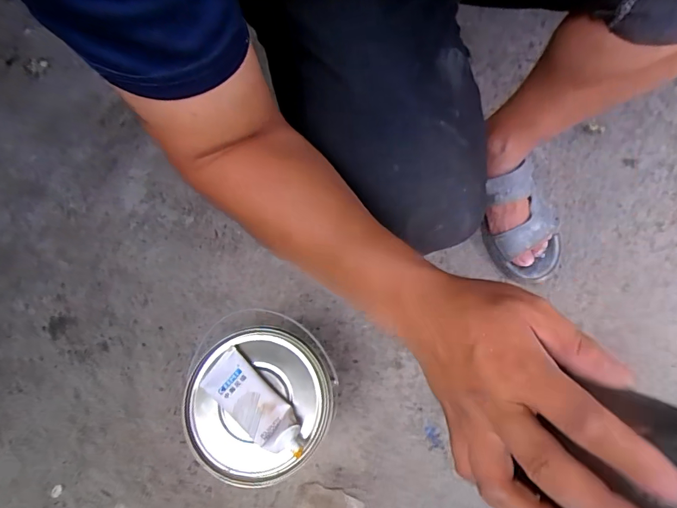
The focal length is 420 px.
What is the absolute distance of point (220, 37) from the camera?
0.265 metres

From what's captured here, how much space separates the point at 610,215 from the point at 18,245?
1004 mm

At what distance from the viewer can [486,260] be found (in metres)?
0.670

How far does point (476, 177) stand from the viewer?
38.5 centimetres

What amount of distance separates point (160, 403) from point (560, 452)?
545 millimetres

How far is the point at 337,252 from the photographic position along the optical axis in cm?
29.1

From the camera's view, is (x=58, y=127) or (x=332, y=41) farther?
(x=58, y=127)

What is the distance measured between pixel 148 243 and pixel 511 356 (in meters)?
0.646

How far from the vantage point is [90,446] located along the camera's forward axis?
595mm

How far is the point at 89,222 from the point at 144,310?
203 mm

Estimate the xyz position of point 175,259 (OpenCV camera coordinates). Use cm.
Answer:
(-26.5, 0.8, 68.4)

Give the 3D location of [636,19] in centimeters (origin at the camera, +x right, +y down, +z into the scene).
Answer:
(25.3, -19.9, 35.7)

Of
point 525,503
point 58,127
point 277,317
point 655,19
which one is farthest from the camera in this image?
point 58,127

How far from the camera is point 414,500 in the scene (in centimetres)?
55.2

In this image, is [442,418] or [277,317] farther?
[277,317]

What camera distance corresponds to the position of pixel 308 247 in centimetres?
30.1

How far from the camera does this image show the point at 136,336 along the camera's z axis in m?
0.644

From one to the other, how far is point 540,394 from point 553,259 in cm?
48.3

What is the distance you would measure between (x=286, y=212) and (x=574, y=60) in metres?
0.351

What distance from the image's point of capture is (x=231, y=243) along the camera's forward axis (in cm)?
69.1

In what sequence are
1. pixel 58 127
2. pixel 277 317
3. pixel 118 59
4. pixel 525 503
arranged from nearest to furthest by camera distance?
pixel 525 503, pixel 118 59, pixel 277 317, pixel 58 127

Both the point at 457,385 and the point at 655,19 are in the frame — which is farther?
the point at 655,19

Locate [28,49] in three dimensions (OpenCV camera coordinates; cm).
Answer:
(-64.9, -42.8, 88.2)
